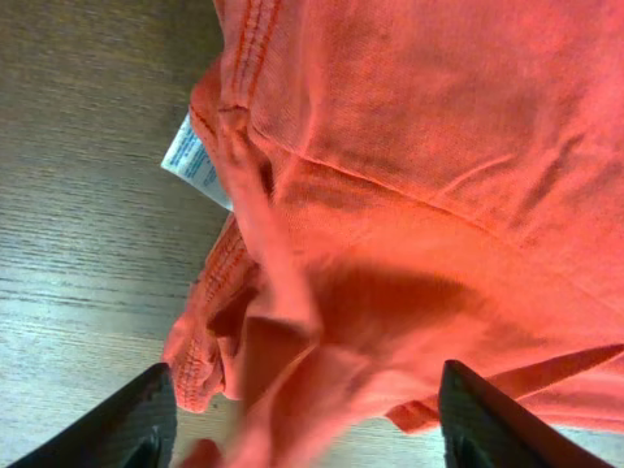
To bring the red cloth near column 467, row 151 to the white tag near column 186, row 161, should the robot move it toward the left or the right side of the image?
Left.
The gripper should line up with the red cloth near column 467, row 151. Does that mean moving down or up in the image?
Up.
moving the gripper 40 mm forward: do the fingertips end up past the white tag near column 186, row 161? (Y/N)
N.
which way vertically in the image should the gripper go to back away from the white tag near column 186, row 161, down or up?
Down.
